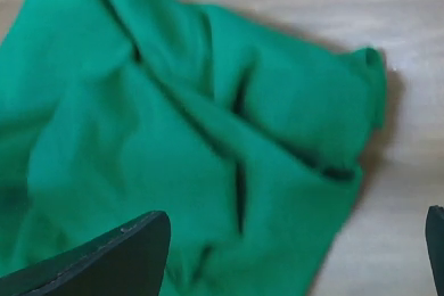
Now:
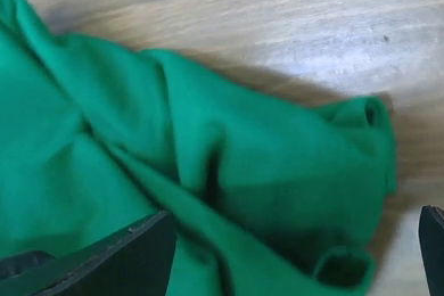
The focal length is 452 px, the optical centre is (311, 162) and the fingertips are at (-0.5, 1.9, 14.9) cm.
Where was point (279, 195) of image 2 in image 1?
[293, 109]
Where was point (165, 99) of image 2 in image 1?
[207, 39]
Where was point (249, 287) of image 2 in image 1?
[260, 187]
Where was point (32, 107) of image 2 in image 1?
[94, 36]
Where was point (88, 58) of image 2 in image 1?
[146, 2]
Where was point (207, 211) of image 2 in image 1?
[233, 120]
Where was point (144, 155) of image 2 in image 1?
[185, 78]
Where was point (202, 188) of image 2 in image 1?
[231, 103]
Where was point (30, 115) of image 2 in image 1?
[91, 43]
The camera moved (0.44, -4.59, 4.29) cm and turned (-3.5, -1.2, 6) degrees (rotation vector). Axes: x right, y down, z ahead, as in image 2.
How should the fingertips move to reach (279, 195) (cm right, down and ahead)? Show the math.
Same point in image 1: (293, 109)
Lens distortion: small
With the camera's turn undone = (293, 109) rotated by (3.5, 1.2, -6) degrees = (295, 83)
Shift in y = 83 - 195 = -112 px
Pixels from centre = 83 - 162 = -79 px
Depth = (focal length · move down - pixels from centre · move ahead) / shift = (452 · (-4.59) - (-79) · 4.29) / (-112) = (-2074.68 - (-338.91)) / (-112) = -1735.77 / (-112) = 15.5 cm
Right of the camera = (x - centre x) · depth / focal length = (279 - 311) · 15.5 / 452 = -1.1 cm
Down from the camera = (y - centre y) · depth / focal length = (195 - 162) · 15.5 / 452 = 1.1 cm
From the fingertips = (right, down, depth) - fingertips = (-1.1, 1.1, 15.5) - (-0.5, 1.9, 14.9) = (-0.6, -0.8, 0.6) cm
Would closing now pinch that exact spot? maybe
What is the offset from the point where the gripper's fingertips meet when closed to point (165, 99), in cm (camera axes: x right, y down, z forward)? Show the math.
Same point in image 1: (207, 39)
Lens distortion: small
With the camera's turn undone = (207, 39) rotated by (3.5, 1.2, -6) degrees = (201, 21)
Shift in y = 21 - 99 = -78 px
Pixels from centre = 21 - 162 = -141 px
Depth = (focal length · move down - pixels from centre · move ahead) / shift = (452 · (-4.59) - (-141) · 4.29) / (-78) = (-2074.68 - (-604.89)) / (-78) = -1469.79 / (-78) = 18.8 cm
Right of the camera = (x - centre x) · depth / focal length = (165 - 311) · 18.8 / 452 = -6.1 cm
Down from the camera = (y - centre y) · depth / focal length = (99 - 162) · 18.8 / 452 = -2.6 cm
From the fingertips = (right, down, depth) - fingertips = (-6.1, -2.6, 18.8) - (-0.5, 1.9, 14.9) = (-5.6, -4.5, 3.9) cm
Would closing now pinch that exact spot? no
